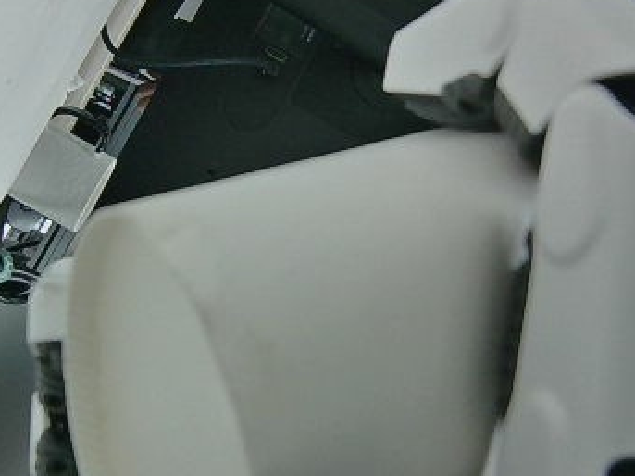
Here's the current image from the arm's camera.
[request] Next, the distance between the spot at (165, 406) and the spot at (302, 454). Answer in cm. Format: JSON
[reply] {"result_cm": 1.9}
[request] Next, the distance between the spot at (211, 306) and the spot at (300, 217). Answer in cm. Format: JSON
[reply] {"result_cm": 1.7}
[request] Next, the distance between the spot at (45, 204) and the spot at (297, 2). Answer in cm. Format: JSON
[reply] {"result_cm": 35.5}
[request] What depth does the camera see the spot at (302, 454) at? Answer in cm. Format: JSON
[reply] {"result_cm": 9.6}
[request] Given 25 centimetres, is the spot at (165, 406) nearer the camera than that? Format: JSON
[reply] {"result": true}
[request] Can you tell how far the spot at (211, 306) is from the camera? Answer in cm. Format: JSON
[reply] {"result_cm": 9.8}
